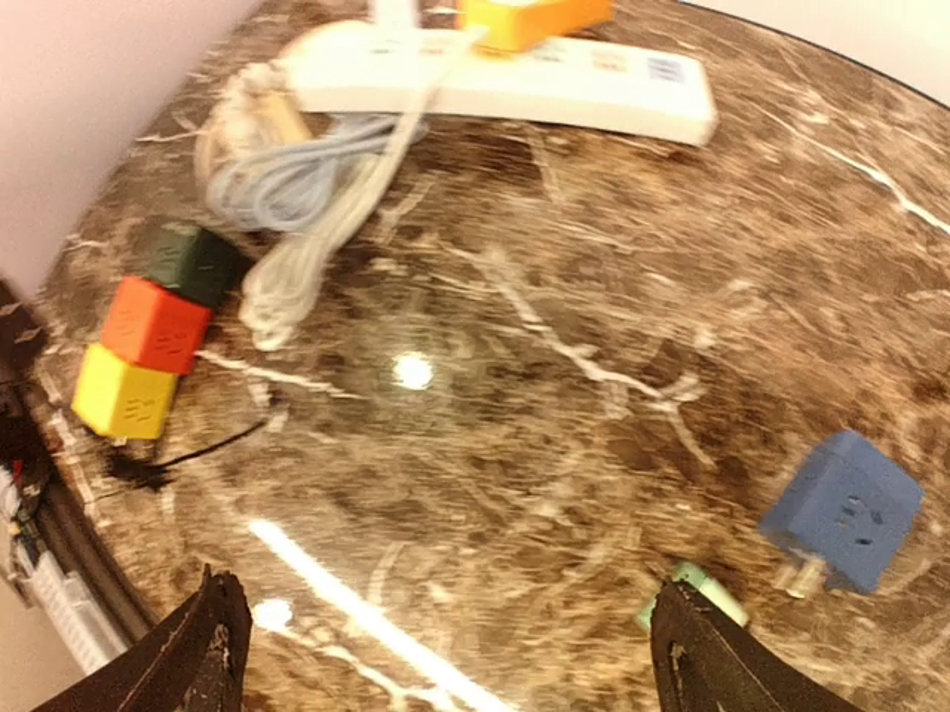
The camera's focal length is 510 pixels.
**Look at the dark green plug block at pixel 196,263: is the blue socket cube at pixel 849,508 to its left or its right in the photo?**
right

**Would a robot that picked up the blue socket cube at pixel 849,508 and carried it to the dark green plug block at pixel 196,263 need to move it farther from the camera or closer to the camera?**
farther

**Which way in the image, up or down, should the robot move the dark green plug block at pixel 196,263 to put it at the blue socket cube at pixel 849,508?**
down

